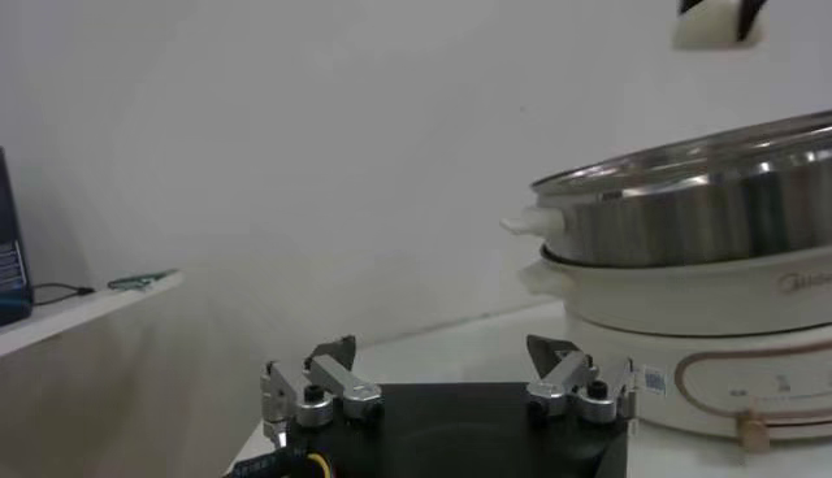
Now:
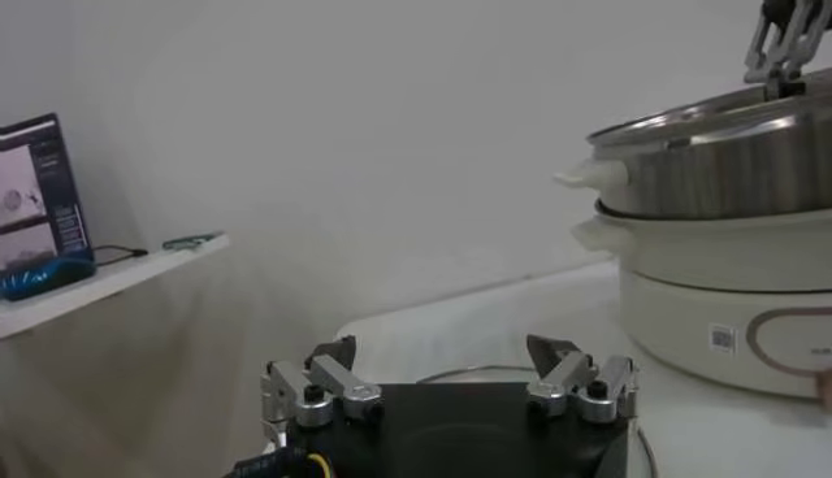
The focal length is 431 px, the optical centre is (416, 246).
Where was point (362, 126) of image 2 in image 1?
[321, 166]
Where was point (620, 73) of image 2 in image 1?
[568, 122]
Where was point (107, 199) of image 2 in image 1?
[53, 234]
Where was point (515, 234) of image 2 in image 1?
[472, 273]
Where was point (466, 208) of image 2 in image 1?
[423, 247]
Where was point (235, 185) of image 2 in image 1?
[192, 221]
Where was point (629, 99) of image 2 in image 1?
[577, 146]
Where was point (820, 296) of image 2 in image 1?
[735, 341]
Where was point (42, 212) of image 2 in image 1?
out of view
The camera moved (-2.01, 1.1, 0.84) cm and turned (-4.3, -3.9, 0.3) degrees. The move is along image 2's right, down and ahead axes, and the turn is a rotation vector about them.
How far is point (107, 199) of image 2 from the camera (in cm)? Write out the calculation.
Same point in image 1: (53, 234)
Lens distortion: small
With the camera's turn undone = (53, 234) rotated by (4.3, 3.9, -0.3) degrees = (99, 205)
Parallax in x = 99 - 107 = -8 px, too small to triangulate
Estimated depth ≈ 78.5 cm
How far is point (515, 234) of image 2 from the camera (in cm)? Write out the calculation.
Same point in image 1: (472, 273)
Lens distortion: small
With the camera's turn undone = (472, 273) rotated by (4.3, 3.9, -0.3) degrees = (502, 240)
Parallax in x = 502 - 515 = -13 px
Pixels from centre = 502 - 416 = 86 px
Depth = (focal length × move right - pixels from centre × move ahead) / parallax = (431 × (-2.01) - 86 × 0.84) / (-13) = (-866.31 - 72.24) / (-13) = -938.55 / (-13) = 72.2 cm
